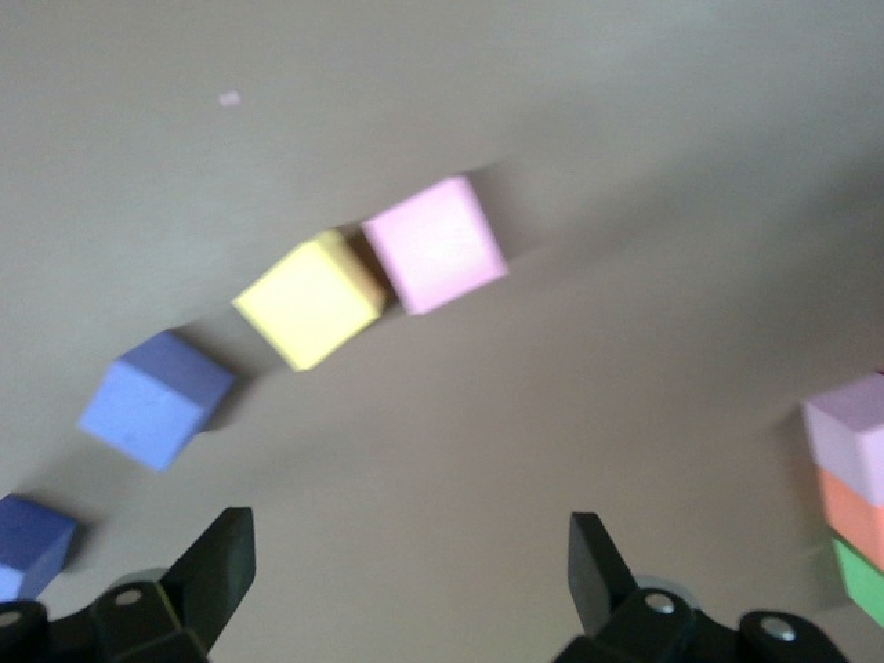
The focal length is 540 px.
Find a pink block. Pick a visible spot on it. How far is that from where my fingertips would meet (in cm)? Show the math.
Where the fingertips would meet: at (412, 539), depth ≈ 16.4 cm
Pink block: at (434, 245), depth ≈ 31.6 cm
Forward = object depth - fingertip depth = 31.6 - 16.4 = 15.2 cm
Right of the fingertips ≈ 0.3 cm
Down from the fingertips ≈ -11.7 cm
Total distance = sqrt(forward^2 + right^2 + down^2) = sqrt(15.2^2 + 0.3^2 + (-11.7)^2) = 19.2 cm
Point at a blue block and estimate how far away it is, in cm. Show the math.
Position in the image: (160, 392)
Opposite edges: (121, 450), (190, 347)
Size in the image = sqrt((190 - 121)^2 + (450 - 347)^2) = 124 px
Physical size ≈ 8.3 cm
Depth = focal length * physical size / size in the image = 540 * 8.3 / 124 = 36.1 cm
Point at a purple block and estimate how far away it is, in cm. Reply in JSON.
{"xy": [843, 417], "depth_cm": 37.5}
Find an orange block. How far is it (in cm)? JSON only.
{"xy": [851, 517], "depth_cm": 41.4}
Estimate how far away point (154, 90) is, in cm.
34.4
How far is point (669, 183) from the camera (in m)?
0.364
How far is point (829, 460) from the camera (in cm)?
40.6
